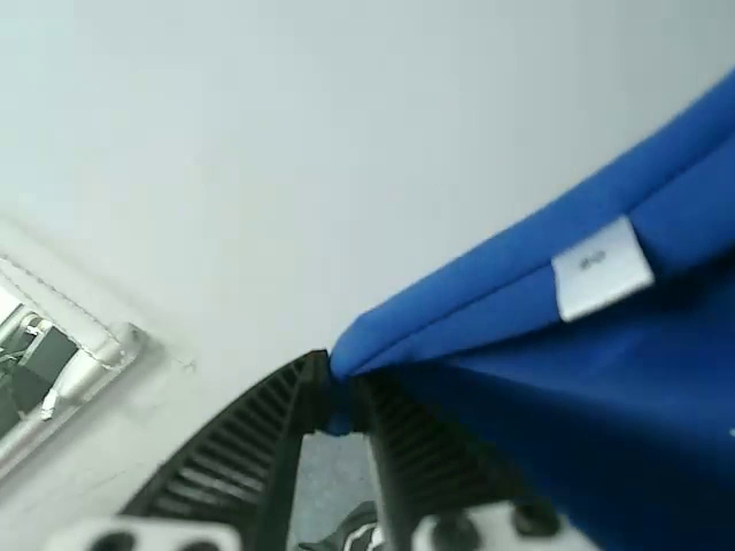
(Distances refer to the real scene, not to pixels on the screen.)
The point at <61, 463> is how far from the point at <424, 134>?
Around 0.727 m.
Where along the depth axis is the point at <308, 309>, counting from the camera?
Roughly 0.680 m.
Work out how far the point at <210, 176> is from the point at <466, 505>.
Somewhere around 0.568 m.
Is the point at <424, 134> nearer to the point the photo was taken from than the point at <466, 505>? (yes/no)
no
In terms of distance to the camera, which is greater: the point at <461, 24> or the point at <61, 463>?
It would be the point at <61, 463>.
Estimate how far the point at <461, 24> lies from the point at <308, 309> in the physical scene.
Straight line: 0.377 m.
